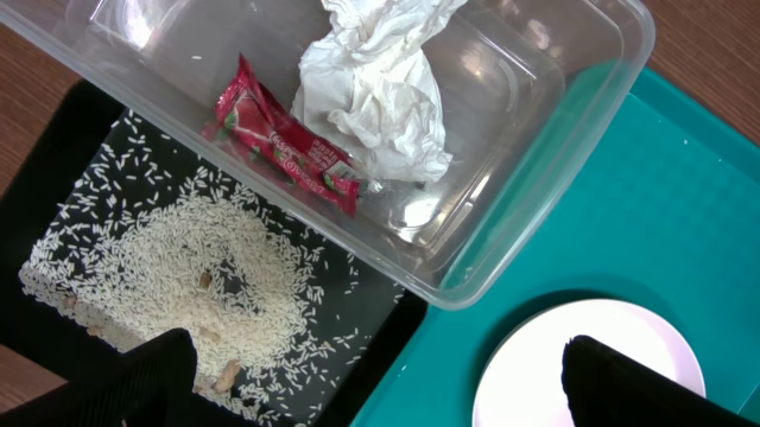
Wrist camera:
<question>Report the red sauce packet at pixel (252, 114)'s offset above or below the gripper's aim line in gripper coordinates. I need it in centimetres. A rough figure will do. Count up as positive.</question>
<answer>2</answer>
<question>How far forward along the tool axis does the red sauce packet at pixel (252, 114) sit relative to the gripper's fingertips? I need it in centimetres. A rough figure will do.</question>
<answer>18</answer>
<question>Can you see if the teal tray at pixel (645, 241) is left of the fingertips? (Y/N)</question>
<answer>N</answer>
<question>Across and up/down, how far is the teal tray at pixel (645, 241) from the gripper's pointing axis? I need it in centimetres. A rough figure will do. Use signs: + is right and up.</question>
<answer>(21, -8)</answer>
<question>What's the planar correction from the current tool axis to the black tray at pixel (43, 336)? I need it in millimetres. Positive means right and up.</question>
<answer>(-253, -135)</answer>
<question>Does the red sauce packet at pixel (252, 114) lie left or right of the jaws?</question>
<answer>left</answer>
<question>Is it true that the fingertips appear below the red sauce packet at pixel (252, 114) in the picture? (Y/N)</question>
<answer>Y</answer>
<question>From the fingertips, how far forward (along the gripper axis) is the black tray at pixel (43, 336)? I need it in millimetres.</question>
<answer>145</answer>
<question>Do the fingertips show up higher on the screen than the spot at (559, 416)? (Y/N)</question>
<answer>Y</answer>
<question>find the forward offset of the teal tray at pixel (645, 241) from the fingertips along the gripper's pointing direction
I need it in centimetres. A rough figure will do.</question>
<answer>20</answer>
